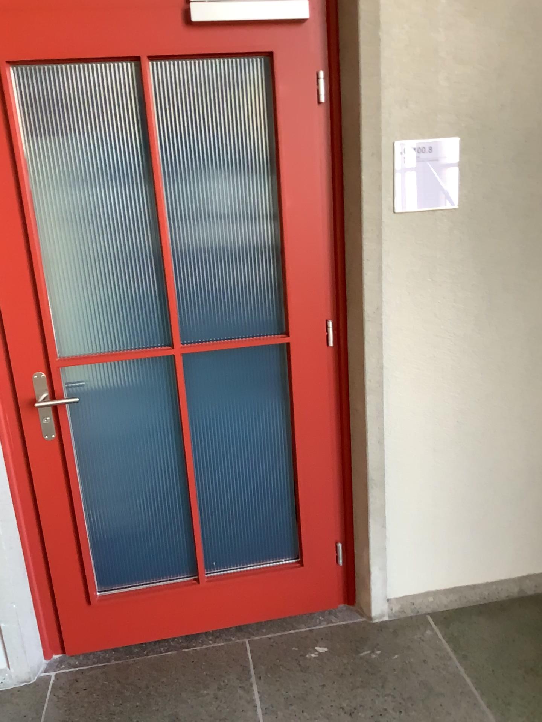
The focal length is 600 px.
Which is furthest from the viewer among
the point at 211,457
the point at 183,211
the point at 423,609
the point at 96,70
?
the point at 96,70

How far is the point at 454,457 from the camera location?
219 centimetres

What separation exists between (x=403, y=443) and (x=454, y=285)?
584mm

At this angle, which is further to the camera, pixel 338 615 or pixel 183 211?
pixel 338 615

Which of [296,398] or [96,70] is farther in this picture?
[96,70]

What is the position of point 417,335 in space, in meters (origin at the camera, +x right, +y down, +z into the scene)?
(0.51, -0.06, 2.05)

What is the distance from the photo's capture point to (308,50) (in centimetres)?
182

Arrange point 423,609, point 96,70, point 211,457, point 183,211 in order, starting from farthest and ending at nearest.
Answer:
point 96,70 → point 423,609 → point 211,457 → point 183,211

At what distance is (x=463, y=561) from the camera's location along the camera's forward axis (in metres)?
2.31

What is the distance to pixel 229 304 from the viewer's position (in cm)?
200

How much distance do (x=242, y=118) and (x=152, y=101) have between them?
0.28m

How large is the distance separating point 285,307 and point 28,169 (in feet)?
5.06

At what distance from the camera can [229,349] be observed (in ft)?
6.51

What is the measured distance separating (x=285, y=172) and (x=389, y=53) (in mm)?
464

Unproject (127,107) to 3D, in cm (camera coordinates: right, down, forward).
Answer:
(-64, -110, 268)

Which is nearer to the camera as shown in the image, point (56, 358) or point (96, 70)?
point (56, 358)

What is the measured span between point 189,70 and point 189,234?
0.48 meters

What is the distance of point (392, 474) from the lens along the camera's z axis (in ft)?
7.14

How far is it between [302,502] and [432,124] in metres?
1.36

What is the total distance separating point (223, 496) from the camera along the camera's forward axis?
212 centimetres

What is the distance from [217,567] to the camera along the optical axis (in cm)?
221

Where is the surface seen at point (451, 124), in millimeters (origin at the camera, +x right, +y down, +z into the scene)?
(572, -720, 1884)

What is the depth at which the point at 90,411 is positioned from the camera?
1.98m
